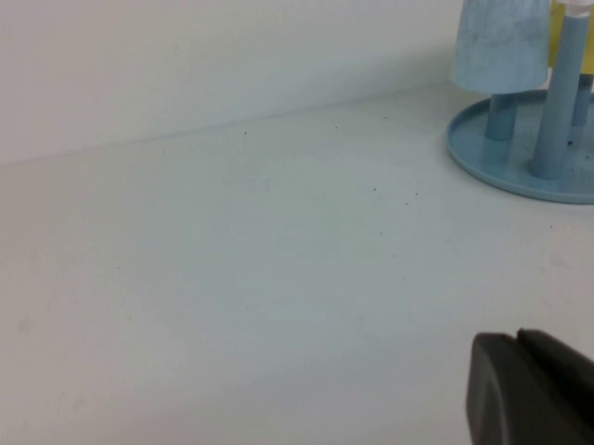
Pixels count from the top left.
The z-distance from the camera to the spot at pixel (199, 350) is 14 inches.
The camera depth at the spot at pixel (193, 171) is 21 inches.
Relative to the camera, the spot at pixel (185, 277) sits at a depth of 16 inches.
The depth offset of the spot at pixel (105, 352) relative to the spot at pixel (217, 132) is -10 inches.
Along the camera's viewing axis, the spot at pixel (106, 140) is 24 inches out.
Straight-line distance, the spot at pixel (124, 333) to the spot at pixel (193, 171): 8 inches.
